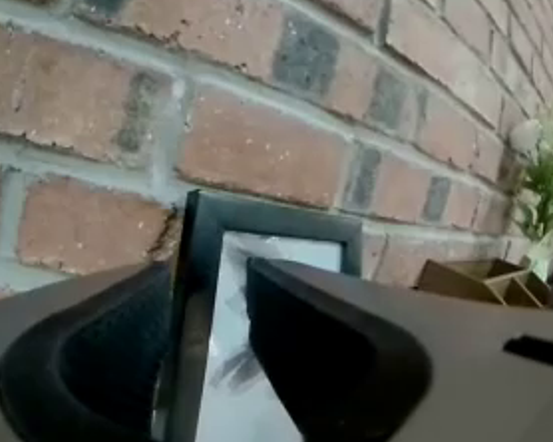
The camera's distance to the point at (142, 192) comes out to 0.13 m.
The distance from the camera to the point at (130, 54) is 0.10 m.
From the viewpoint of this photo, the point at (52, 206) is 0.11 m away.
The range from the camera to the point at (110, 92) is 0.10 m.
As far as I can tell, the point at (279, 186) is 0.17 m from the camera.
